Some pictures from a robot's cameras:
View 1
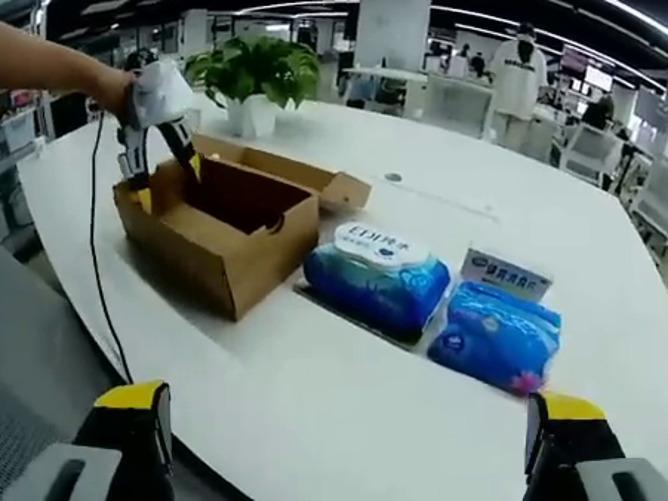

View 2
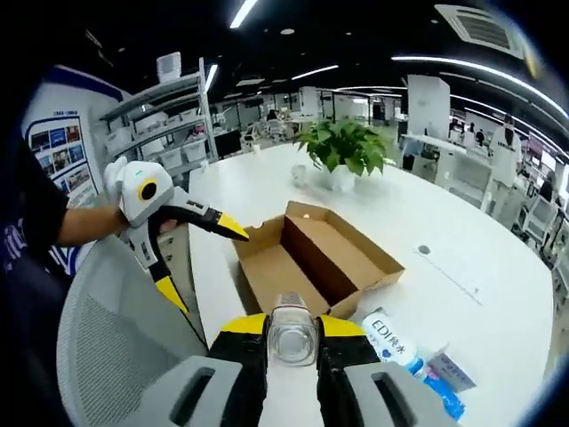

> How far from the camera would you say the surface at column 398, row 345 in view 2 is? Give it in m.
0.211
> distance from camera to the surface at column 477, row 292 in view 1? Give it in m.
0.297
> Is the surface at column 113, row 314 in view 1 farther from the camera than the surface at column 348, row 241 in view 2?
no
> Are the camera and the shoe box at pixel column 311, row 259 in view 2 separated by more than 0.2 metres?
yes
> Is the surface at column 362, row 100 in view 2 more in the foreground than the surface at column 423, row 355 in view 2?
no
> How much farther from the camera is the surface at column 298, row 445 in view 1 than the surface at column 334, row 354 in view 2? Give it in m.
0.158
